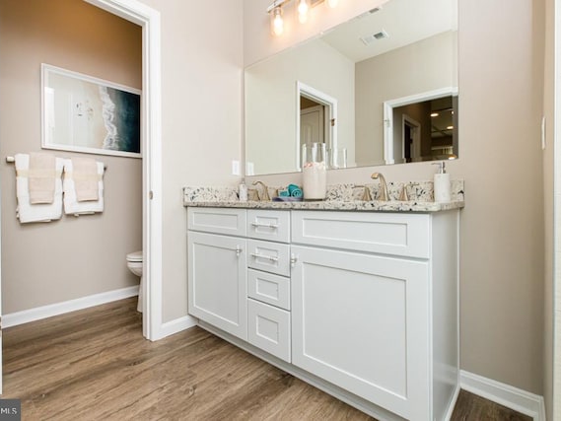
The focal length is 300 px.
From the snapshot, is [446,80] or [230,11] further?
[230,11]

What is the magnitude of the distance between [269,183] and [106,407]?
1.62 meters

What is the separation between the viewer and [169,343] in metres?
1.85

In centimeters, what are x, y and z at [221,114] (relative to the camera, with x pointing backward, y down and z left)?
(-229, -75, 47)

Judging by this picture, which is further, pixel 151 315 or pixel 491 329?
pixel 151 315

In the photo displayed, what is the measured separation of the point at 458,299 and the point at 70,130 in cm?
293

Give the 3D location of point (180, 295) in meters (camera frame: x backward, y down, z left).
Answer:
(-2.04, 0.59, 0.70)

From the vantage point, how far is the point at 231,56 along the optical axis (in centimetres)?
237

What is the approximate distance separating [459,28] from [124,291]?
309 centimetres

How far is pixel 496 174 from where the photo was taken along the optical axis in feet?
4.45

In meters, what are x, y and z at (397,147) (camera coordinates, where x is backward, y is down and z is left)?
(-1.67, -0.35, -0.65)

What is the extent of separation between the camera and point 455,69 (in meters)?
1.46

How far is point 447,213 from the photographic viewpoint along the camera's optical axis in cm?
126

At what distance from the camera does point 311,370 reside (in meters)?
1.38

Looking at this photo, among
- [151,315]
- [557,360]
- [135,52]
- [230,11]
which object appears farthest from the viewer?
[135,52]

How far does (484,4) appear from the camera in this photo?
1.38 metres

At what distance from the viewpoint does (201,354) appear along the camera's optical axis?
5.70ft

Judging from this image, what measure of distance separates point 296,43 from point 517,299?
1.96m

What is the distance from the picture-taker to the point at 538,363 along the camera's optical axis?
1274 millimetres

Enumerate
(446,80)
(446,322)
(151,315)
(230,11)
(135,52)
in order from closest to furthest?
(446,322) < (446,80) < (151,315) < (230,11) < (135,52)

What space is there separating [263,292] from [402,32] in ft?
5.21

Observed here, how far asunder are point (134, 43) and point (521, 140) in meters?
3.16

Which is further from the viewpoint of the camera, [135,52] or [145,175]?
[135,52]
